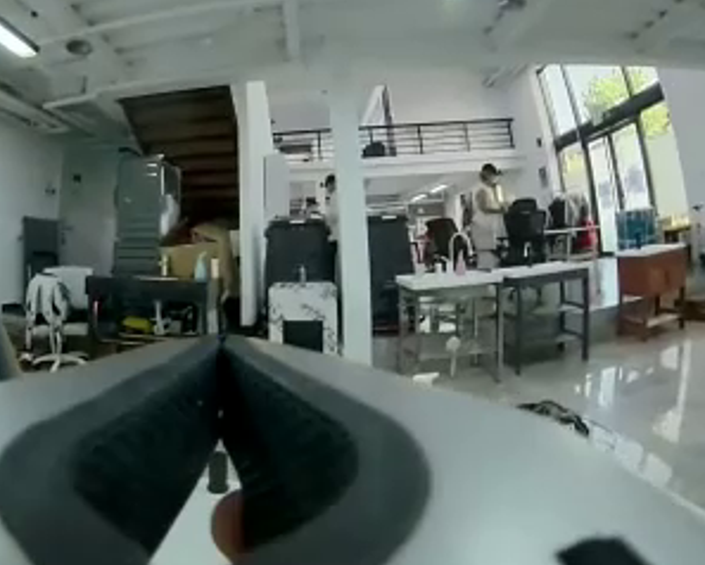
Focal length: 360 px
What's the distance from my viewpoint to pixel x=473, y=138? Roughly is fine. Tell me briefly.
Close to 22 ft.
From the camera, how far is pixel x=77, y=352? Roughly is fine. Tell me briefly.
I'd estimate 9 ft.
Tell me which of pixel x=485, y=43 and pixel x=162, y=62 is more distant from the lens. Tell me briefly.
That's pixel x=485, y=43.
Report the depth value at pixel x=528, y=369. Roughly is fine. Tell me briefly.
Approximately 11 ft.
